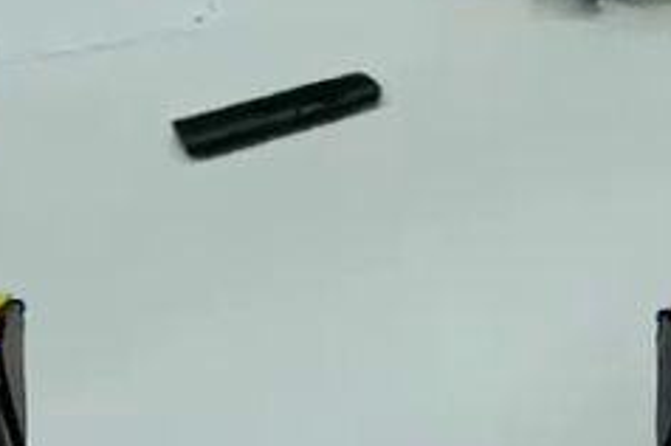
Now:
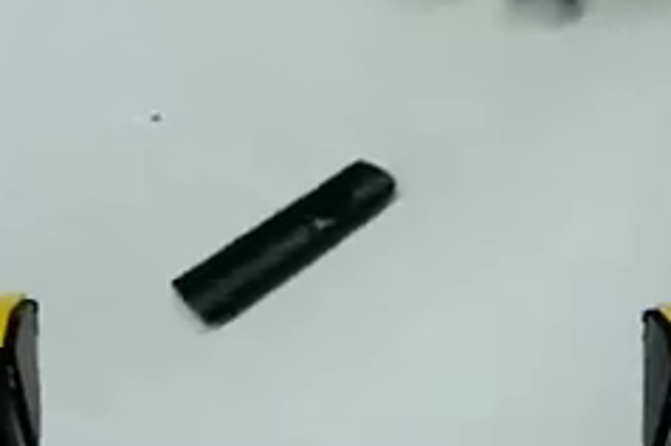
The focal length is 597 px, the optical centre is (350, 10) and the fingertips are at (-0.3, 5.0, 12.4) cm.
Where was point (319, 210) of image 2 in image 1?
[312, 96]
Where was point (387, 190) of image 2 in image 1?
[373, 96]
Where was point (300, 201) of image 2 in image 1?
[298, 89]
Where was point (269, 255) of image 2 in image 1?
[259, 118]
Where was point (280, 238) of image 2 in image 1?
[273, 110]
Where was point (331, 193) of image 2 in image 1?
[326, 87]
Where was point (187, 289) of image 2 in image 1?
[183, 129]
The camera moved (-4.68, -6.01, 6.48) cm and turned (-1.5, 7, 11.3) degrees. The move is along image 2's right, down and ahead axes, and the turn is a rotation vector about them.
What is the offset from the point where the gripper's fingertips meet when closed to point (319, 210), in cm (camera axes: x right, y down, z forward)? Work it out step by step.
In image 1: (312, 96)
Lens distortion: small
Corrected for the turn = (312, 96) rotated by (1.5, -7, -11.3) degrees = (255, 94)
Parallax in y = 94 - 210 = -116 px
Pixels from centre = 94 - 10 = 84 px
Depth = (focal length * move down - pixels from centre * move ahead) / parallax = (597 * (-6.01) - 84 * 6.48) / (-116) = (-3587.97 - 544.32) / (-116) = -4132.29 / (-116) = 35.6 cm
Right of the camera ≈ -1.9 cm
Down from the camera ≈ 12.4 cm
From the fingertips = (right, down, depth) - fingertips = (-1.9, 12.4, 35.6) - (-0.3, 5.0, 12.4) = (-1.6, 7.4, 23.2) cm
Would the fingertips close on that exact spot? no
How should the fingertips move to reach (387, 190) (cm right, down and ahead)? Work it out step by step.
In image 1: (373, 96)
Lens distortion: small
Corrected for the turn = (373, 96) rotated by (1.5, -7, -11.3) degrees = (315, 81)
Parallax in y = 81 - 190 = -109 px
Pixels from centre = 81 - 10 = 71 px
Depth = (focal length * move down - pixels from centre * move ahead) / parallax = (597 * (-6.01) - 71 * 6.48) / (-109) = (-3587.97 - 460.08) / (-109) = -4048.05 / (-109) = 37.1 cm
Right of the camera ≈ 2.4 cm
Down from the camera ≈ 11.6 cm
From the fingertips = (right, down, depth) - fingertips = (2.4, 11.6, 37.1) - (-0.3, 5.0, 12.4) = (2.7, 6.6, 24.7) cm
Would the fingertips close on that exact spot? no
